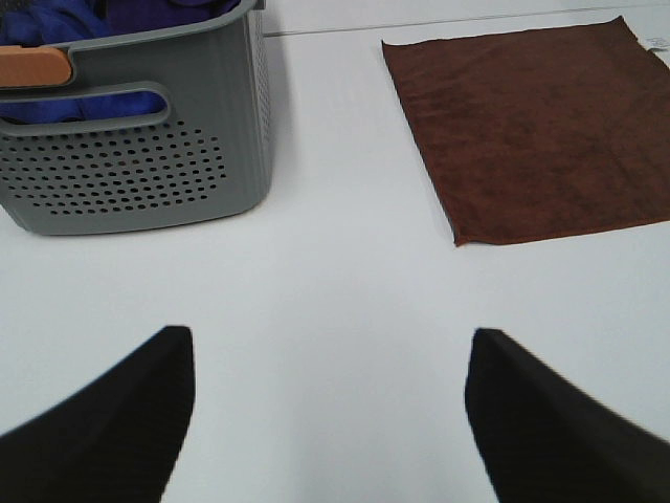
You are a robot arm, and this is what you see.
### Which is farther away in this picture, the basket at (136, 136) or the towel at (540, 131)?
The towel.

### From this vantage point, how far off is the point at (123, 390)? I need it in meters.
Approx. 0.087 meters.

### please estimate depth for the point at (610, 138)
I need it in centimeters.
Approx. 54.3 centimeters.

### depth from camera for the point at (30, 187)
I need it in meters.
Approx. 0.404 meters.

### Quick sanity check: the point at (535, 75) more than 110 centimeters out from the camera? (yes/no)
No.

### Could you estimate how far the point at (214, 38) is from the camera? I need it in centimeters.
Approx. 33.2 centimeters.

